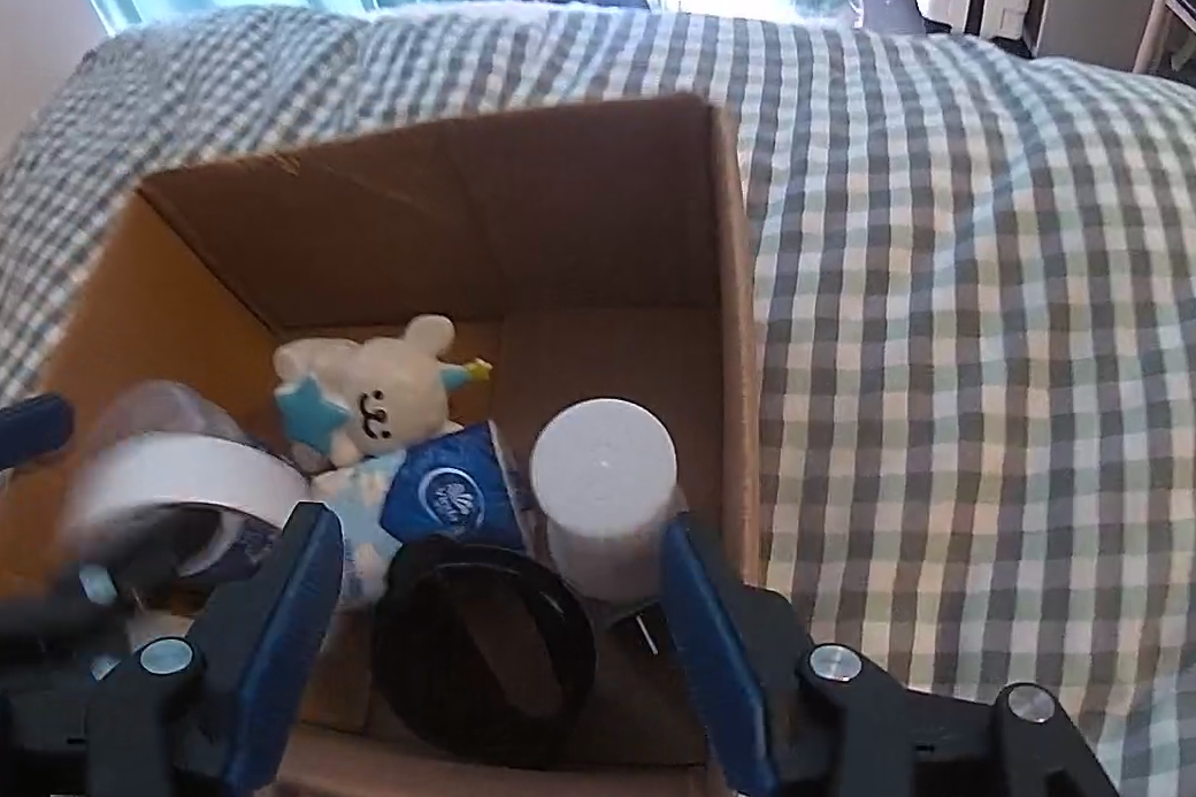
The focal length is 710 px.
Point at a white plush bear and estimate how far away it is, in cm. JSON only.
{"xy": [377, 396], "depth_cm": 24.6}
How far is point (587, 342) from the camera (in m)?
0.28
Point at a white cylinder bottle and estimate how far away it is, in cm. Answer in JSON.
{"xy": [607, 488], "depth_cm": 14.8}
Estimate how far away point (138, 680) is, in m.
0.07
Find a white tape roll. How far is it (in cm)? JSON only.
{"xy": [182, 488], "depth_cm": 17.9}
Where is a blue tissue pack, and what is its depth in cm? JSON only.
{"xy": [446, 499], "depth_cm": 23.3}
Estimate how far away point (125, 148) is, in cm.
44.2
